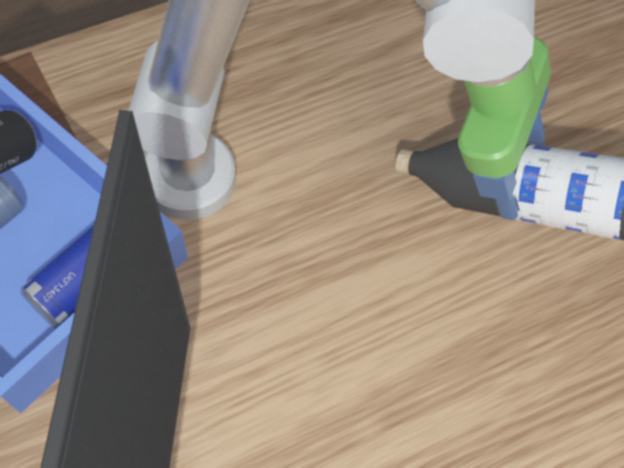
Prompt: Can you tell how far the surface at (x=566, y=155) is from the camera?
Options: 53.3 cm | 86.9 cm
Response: 86.9 cm

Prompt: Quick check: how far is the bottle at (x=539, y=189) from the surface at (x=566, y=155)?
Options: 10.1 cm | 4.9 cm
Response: 4.9 cm

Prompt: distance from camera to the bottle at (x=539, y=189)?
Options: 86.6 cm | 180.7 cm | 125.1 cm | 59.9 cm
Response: 86.6 cm

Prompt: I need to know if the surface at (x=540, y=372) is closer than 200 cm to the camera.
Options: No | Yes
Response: Yes

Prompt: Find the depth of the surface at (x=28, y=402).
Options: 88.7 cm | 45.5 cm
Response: 88.7 cm

